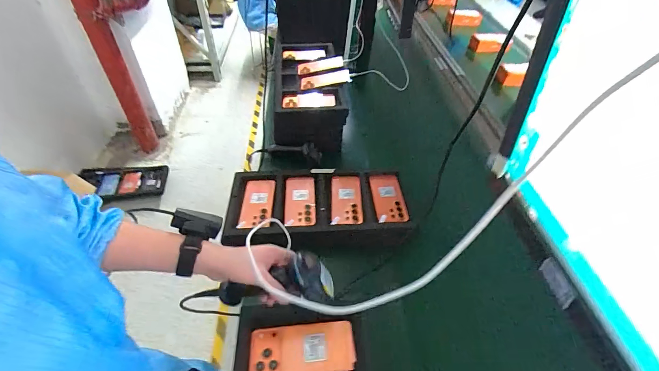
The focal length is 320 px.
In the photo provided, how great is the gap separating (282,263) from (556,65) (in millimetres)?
421

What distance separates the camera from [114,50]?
1.677m

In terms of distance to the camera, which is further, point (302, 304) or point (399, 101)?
point (399, 101)

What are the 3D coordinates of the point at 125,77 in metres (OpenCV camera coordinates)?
(-1.128, -0.597, 1.784)

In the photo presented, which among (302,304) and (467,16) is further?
(467,16)

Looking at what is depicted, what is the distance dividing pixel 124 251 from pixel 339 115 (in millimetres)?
717

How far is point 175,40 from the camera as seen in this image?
7.627ft

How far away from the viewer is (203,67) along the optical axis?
2.630 meters

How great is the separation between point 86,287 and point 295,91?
0.879m

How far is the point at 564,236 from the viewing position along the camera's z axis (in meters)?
0.278

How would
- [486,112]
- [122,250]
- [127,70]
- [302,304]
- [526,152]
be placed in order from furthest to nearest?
1. [127,70]
2. [486,112]
3. [122,250]
4. [526,152]
5. [302,304]

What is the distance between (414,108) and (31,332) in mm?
1127

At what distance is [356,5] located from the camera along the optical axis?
3.950ft

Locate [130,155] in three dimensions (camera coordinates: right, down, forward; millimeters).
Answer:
(-1246, -187, 2028)

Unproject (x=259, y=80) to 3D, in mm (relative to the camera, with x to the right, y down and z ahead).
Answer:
(-598, -891, 2748)

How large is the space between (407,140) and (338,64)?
0.384 metres

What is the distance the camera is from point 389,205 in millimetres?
846

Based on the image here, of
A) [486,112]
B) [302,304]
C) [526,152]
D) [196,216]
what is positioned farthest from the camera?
[486,112]

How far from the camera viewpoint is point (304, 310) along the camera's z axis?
0.549 metres

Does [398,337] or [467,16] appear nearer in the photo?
[398,337]

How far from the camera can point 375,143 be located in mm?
1259

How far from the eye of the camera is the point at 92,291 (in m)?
0.296

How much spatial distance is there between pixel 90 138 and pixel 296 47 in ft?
4.940
